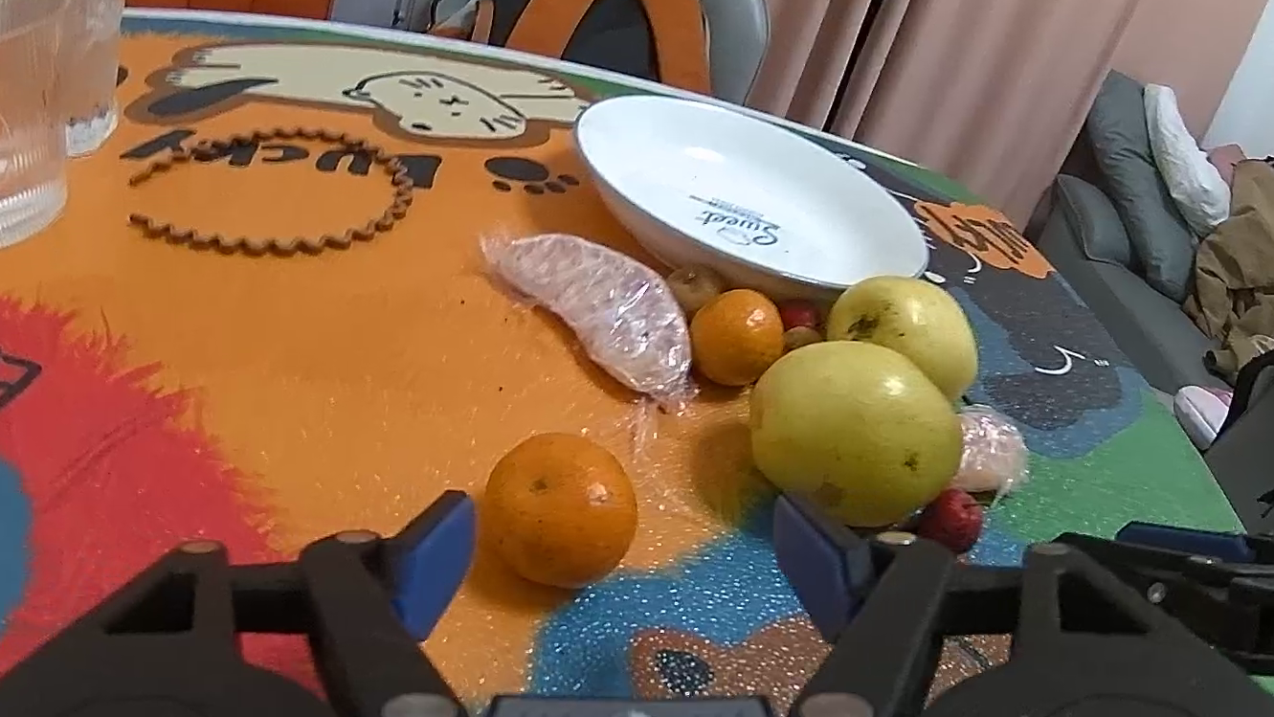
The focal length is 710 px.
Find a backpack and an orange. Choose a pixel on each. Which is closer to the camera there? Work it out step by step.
Backpack: at (616, 13), depth ≈ 80.3 cm
Orange: at (558, 502), depth ≈ 18.1 cm
Depths: 18.1 < 80.3
Answer: orange
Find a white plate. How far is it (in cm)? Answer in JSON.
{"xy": [728, 190], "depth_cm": 43.0}
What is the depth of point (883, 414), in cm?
21.7
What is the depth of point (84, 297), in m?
0.22
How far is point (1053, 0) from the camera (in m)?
1.53
